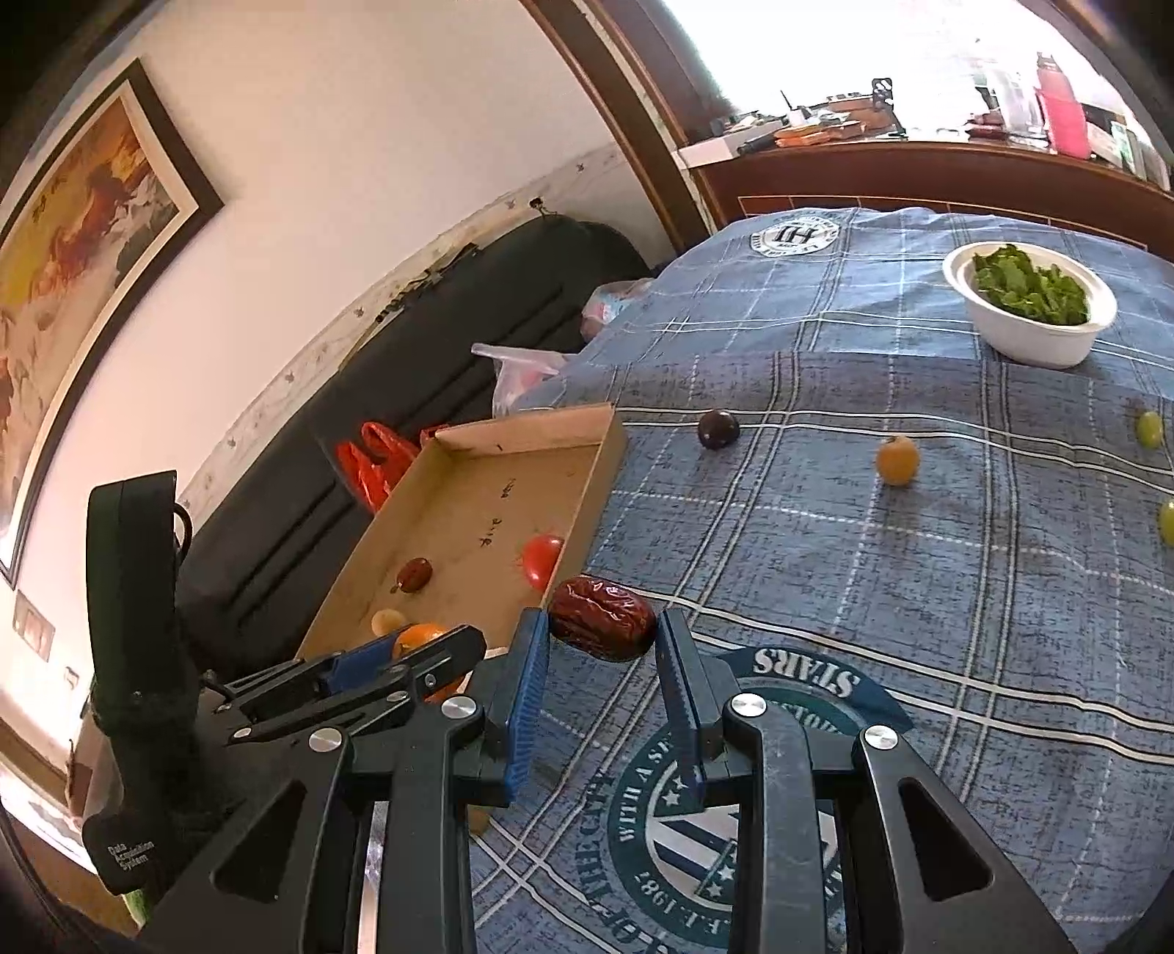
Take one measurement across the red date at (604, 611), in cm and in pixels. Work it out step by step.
True size ≈ 2.1 cm
Opposite edges: (586, 652), (617, 584)
Size in the image = √((617 - 586)² + (652 - 584)²) = 75 px
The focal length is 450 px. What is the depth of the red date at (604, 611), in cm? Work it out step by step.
Depth = focal length · true size / size in the image = 450 · 2.1 / 75 = 12.6 cm
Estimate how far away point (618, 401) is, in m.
0.390
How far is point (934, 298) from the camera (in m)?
0.286
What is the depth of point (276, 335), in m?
1.050
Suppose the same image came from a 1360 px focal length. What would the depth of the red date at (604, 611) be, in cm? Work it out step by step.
Depth = focal length · true size / size in the image = 1360 · 2.1 / 75 = 38.1 cm
